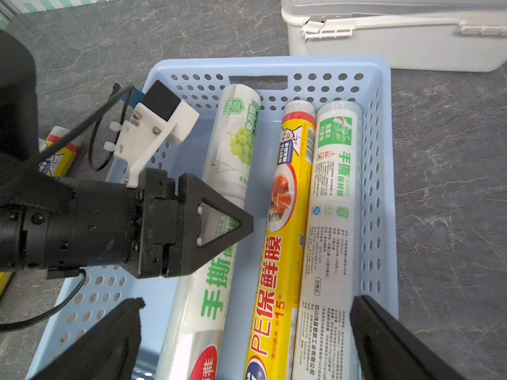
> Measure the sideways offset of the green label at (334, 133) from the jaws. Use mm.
92 millimeters right
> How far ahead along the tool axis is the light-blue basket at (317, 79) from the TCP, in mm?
199 millimeters
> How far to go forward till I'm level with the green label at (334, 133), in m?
0.17 meters
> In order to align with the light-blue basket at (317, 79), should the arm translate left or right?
Right
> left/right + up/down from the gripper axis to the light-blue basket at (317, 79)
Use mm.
75 millimeters right / 78 millimeters up
